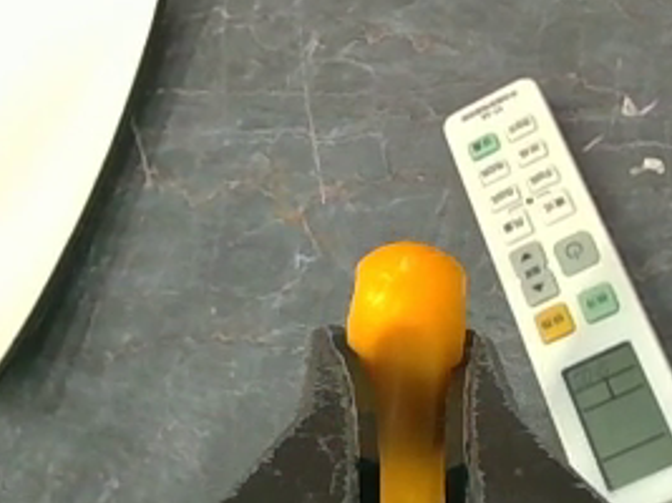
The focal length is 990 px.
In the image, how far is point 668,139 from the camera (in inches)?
12.27

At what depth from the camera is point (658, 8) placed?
0.337m

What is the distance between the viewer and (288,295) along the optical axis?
0.359m

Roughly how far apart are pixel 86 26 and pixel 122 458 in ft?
0.684

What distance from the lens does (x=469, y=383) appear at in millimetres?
129

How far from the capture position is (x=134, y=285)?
1.305 feet

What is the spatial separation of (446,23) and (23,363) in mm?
216

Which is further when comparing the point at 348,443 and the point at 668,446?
the point at 668,446

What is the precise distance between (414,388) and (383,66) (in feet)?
0.891

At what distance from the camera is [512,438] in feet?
0.356

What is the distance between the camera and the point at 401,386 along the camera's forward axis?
131 millimetres

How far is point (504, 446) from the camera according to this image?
0.106 metres

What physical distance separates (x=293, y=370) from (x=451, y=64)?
0.129 meters

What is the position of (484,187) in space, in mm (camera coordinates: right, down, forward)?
(48, -21, 313)

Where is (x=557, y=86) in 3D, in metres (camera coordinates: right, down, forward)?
(0.079, -0.058, 0.342)

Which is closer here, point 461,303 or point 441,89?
point 461,303

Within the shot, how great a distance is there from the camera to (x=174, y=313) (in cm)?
38.1

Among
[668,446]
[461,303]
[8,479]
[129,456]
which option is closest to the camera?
[461,303]

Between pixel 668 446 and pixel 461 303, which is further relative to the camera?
pixel 668 446

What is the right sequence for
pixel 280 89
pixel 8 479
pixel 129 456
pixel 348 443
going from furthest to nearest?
pixel 280 89
pixel 8 479
pixel 129 456
pixel 348 443

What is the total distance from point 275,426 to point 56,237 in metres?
0.132

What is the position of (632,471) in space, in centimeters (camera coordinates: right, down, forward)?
(7.8, 5.8, 25.3)

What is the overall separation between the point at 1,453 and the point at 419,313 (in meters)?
0.307
